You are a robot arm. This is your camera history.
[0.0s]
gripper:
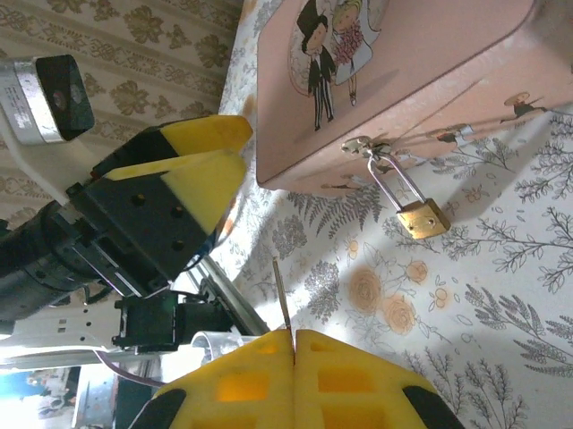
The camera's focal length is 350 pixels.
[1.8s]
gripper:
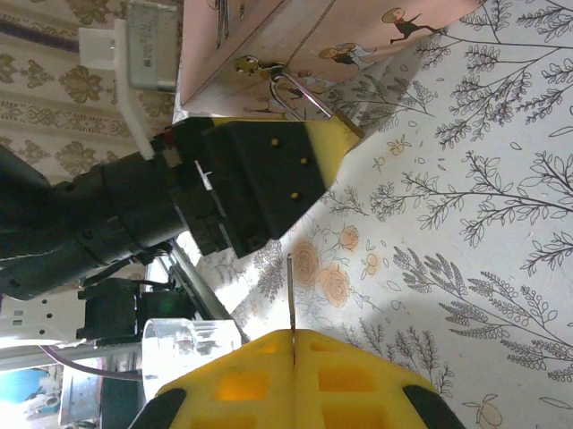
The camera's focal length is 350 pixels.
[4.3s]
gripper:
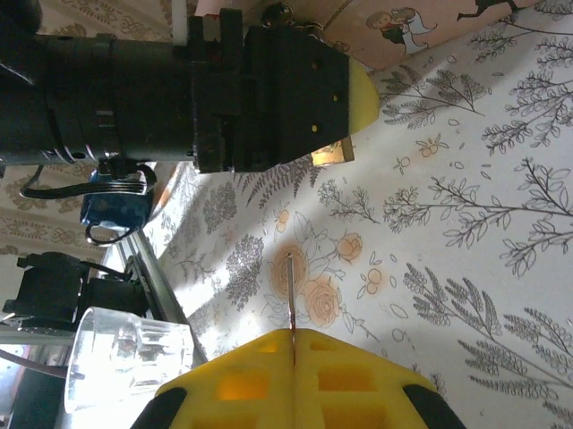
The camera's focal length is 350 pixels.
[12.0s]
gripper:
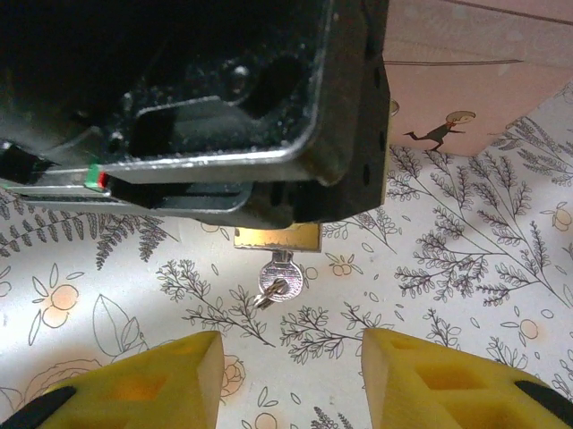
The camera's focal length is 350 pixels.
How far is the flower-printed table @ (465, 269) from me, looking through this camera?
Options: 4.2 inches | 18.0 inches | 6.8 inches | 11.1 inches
6.8 inches
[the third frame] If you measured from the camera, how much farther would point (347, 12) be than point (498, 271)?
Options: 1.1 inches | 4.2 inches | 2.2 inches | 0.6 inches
1.1 inches
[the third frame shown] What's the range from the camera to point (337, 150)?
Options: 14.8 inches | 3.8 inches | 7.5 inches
7.5 inches
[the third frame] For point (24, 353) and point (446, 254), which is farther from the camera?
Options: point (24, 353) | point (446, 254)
point (24, 353)
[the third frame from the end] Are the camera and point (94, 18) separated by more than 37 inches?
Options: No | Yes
No
